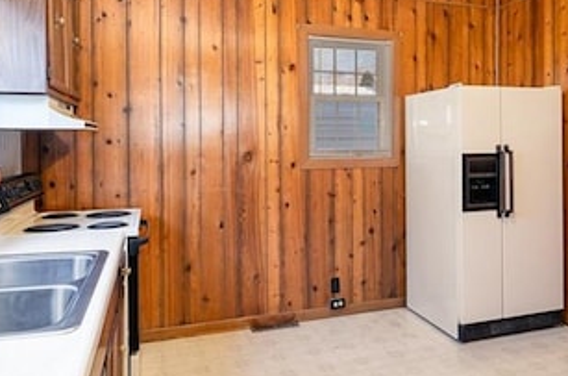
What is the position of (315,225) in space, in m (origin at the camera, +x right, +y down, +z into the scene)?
(0.26, 0.27, 3.91)

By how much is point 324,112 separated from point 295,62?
0.45 meters

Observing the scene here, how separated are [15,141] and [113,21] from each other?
1003 millimetres

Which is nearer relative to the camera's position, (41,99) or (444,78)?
(41,99)

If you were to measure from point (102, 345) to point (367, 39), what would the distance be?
3101 mm

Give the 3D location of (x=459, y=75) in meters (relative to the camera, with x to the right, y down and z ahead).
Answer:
(1.49, -0.96, 4.13)

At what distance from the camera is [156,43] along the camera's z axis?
3549 mm

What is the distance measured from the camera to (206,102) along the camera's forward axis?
12.0 ft

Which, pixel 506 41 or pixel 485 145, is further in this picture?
pixel 506 41

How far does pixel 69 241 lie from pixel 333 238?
2137mm

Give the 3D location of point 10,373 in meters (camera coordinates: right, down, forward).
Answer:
(-0.51, 0.35, 1.06)

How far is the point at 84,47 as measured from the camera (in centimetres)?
344

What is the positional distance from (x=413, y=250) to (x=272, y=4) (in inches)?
84.5

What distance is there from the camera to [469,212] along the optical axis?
3342 mm

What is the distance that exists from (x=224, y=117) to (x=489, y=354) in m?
2.37

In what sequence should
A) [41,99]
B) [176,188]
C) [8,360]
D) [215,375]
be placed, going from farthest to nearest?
1. [176,188]
2. [215,375]
3. [41,99]
4. [8,360]

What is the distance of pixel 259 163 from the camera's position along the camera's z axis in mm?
3781

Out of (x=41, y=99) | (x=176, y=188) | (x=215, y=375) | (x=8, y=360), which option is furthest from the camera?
(x=176, y=188)

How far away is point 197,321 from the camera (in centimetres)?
373

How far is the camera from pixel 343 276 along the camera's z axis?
398 cm

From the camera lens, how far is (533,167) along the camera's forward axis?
3456 mm

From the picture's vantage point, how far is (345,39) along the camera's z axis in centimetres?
388

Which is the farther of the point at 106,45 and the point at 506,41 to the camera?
the point at 506,41
